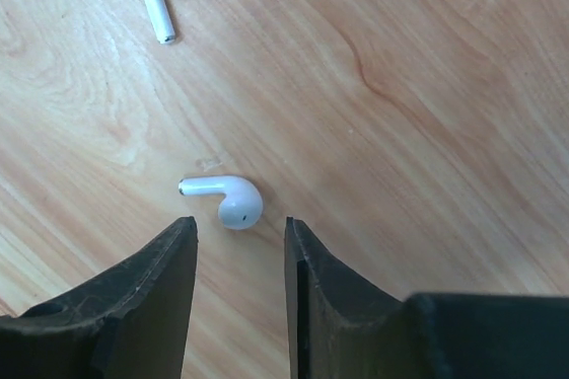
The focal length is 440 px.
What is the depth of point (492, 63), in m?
0.134
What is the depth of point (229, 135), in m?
0.155
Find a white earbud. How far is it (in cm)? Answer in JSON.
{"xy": [239, 210], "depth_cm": 15.4}
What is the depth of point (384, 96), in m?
0.142
